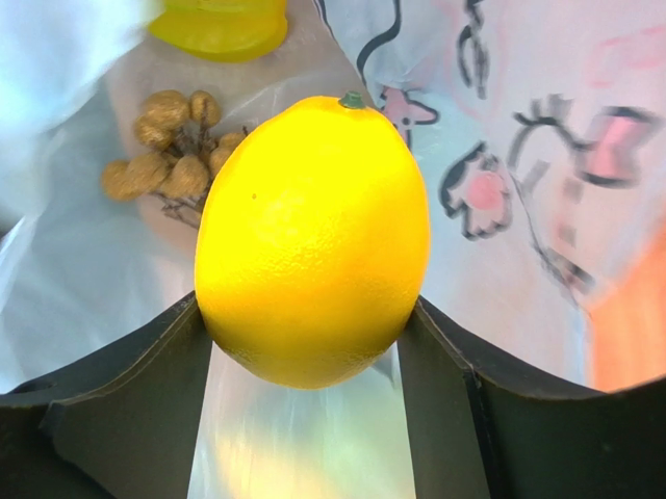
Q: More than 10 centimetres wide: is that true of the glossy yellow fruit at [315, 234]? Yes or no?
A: No
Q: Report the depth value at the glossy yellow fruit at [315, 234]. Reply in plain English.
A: Looks like 10.8 centimetres.
